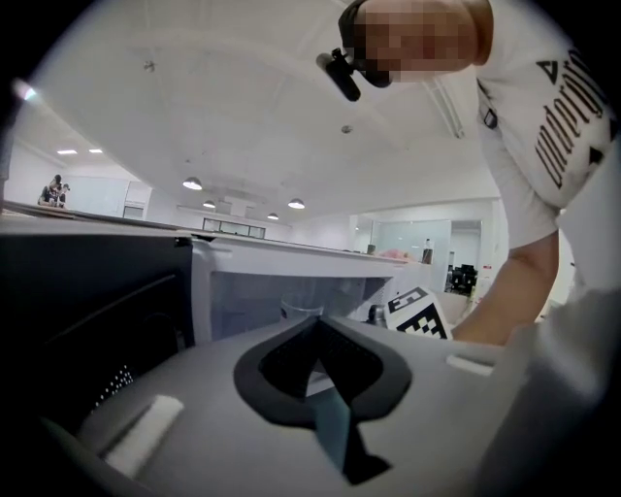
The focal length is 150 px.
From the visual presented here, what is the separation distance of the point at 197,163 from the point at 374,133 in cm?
534.1

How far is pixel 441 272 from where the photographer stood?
3263 millimetres

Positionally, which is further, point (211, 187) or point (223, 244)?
point (211, 187)

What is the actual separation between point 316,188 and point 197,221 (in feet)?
19.207

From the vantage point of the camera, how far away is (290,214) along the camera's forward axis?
6772 mm

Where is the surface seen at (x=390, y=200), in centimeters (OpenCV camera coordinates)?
(183.6, -104.9, 297.6)

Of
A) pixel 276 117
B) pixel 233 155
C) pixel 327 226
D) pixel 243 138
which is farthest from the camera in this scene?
pixel 327 226

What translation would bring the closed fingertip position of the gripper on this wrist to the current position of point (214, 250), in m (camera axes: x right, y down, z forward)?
(-0.094, -0.050, 0.011)

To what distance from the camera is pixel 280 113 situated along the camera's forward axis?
229.6 centimetres

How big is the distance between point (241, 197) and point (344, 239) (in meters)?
4.991

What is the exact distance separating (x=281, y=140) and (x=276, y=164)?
1077 millimetres

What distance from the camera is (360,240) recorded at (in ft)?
17.239

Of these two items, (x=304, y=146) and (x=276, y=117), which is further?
(x=304, y=146)

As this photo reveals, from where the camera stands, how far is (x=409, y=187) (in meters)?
2.571

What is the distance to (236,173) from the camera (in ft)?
15.335

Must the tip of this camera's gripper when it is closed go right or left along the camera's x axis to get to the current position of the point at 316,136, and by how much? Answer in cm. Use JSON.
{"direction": "right", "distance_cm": 16.7}

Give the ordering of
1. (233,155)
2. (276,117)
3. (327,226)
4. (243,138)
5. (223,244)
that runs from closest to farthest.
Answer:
(223,244)
(276,117)
(243,138)
(233,155)
(327,226)

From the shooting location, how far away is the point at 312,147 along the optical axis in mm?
3276

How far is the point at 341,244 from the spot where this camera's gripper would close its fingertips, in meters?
4.673

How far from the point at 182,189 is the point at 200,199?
0.986 m

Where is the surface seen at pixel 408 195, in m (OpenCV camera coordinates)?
(2.057, -1.069, 2.620)

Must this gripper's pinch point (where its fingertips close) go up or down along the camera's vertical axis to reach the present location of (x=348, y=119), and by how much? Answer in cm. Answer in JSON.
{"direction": "up", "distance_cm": 255.8}

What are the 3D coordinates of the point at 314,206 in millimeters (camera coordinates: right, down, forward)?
(213, -1527, 5373)

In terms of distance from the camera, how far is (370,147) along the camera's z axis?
9.569 feet

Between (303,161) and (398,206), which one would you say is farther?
(303,161)

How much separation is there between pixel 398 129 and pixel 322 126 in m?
1.557

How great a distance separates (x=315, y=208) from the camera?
5336mm
